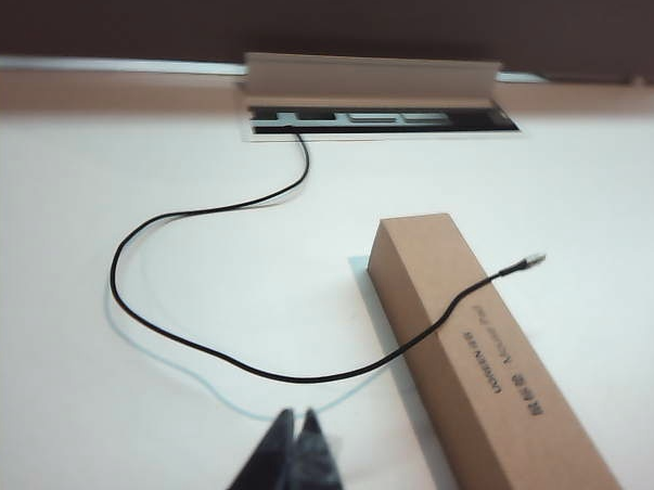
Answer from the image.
> lateral delta fingertips to the cardboard box at pixel x=509, y=430
About 10.5 cm right.
> Looking at this wrist-camera photo, should the end effector go up or down to be pointed right at the cardboard box at pixel x=509, y=430?
Shift down, then it points at the cardboard box at pixel x=509, y=430.
> From this vantage point, how far off is the cardboard box at pixel x=509, y=430?
Approximately 29.5 cm.
